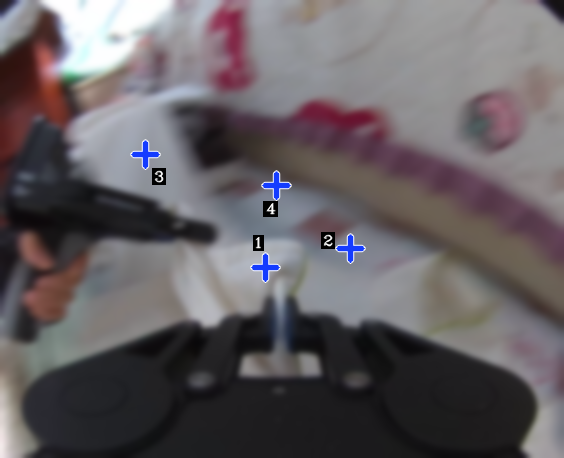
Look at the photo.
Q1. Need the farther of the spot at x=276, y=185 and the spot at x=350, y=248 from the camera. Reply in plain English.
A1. That's the spot at x=276, y=185.

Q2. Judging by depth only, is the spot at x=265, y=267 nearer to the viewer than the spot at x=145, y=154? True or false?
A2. true

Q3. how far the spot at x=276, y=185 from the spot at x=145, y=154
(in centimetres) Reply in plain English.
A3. It comes to 24.9 centimetres.

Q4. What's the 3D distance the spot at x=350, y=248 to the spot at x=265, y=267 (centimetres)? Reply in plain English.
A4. About 21.4 centimetres apart.

